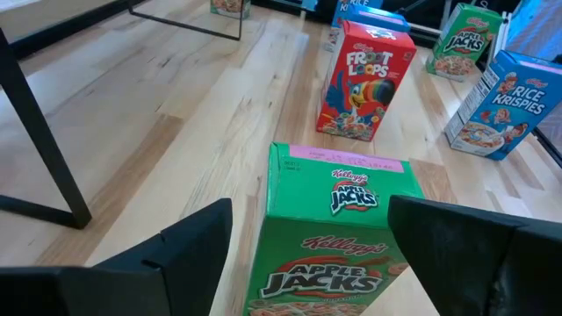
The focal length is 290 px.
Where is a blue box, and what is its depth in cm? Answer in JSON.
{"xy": [515, 93], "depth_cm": 32.3}
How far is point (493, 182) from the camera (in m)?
0.351
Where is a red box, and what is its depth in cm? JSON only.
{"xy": [375, 49], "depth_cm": 28.0}
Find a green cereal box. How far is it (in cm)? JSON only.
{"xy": [471, 27], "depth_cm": 51.0}
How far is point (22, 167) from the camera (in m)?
0.240
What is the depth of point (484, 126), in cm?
35.8
